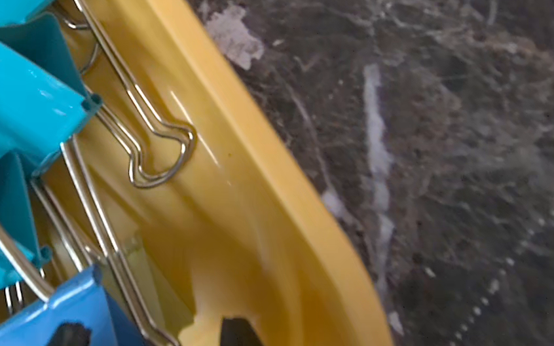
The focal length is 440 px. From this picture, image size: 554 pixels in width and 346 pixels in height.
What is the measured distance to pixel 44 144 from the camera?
0.376ft

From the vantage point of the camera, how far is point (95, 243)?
0.141 meters

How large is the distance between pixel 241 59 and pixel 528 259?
96 mm

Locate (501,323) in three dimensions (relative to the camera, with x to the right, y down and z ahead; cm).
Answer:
(5.9, 3.7, 15.6)

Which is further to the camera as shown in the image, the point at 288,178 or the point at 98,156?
the point at 98,156

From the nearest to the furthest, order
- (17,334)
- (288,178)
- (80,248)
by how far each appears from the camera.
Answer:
(288,178) → (17,334) → (80,248)

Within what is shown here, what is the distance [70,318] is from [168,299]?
1.63 inches

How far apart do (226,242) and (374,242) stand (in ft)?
0.146

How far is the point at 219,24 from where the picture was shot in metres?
0.144

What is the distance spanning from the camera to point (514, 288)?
15.5 centimetres

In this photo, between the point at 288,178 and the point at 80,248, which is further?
the point at 80,248

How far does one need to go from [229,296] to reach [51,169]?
0.069 metres

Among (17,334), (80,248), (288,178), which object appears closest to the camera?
(288,178)

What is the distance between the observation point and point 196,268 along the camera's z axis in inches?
5.80

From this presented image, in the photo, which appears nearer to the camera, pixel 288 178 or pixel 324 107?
pixel 288 178

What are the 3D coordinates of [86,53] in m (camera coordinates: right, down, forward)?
(-0.064, -0.037, 0.137)

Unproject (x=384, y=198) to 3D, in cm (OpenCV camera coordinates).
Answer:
(3.0, 0.6, 15.2)

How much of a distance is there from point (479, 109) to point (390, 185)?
0.032m

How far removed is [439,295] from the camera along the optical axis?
0.508 feet

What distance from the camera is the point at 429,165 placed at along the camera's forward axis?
0.496ft

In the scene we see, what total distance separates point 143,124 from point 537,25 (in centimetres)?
11.9

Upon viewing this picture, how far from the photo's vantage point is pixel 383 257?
0.153m

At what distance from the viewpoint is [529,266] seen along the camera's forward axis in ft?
0.508
